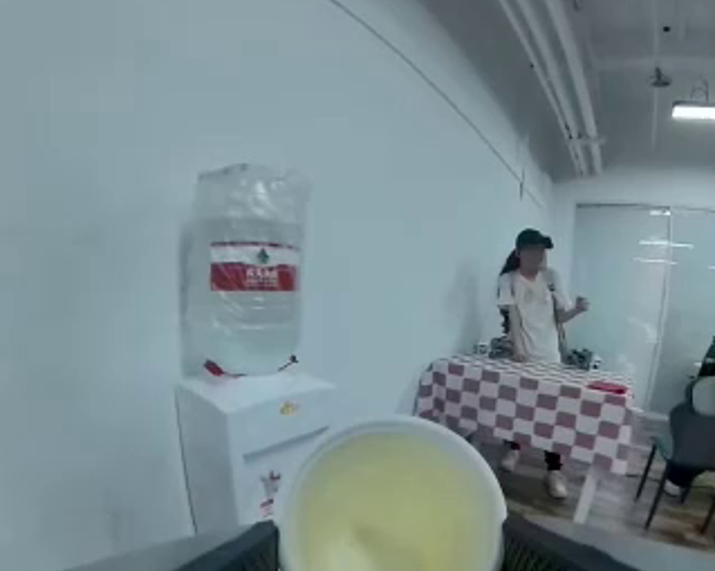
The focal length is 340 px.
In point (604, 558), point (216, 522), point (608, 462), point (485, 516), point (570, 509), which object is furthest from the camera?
point (570, 509)

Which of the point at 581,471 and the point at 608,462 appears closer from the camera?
the point at 608,462

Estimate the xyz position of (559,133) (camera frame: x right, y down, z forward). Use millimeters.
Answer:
(1966, -1625, 3060)

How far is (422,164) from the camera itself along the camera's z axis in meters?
1.50

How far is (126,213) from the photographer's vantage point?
66.5 centimetres

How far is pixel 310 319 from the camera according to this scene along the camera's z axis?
1055mm

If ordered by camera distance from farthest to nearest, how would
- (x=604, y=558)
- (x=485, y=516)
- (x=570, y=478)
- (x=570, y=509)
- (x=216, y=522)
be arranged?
(x=570, y=478), (x=570, y=509), (x=216, y=522), (x=485, y=516), (x=604, y=558)

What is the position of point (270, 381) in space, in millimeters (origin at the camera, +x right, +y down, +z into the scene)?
(-193, 204, 707)

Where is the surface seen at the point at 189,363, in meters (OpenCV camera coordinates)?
(-0.391, 0.168, 0.733)

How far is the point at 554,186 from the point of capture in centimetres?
360.1

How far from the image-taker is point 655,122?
8.171 feet

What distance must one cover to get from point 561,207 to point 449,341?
9.277ft

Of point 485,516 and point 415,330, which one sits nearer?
point 485,516

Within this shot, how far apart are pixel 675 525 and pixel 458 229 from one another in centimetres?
195.9

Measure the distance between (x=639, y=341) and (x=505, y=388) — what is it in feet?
9.34

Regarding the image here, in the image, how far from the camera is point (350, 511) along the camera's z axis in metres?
0.09

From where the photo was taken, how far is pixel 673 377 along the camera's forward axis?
2584 millimetres

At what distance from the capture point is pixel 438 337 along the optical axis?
1665 millimetres

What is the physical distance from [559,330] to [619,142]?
2888 mm

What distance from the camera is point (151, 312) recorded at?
70.5 cm

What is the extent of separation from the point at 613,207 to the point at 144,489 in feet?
14.37

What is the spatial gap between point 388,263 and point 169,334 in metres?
0.85

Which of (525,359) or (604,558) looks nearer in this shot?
(604,558)
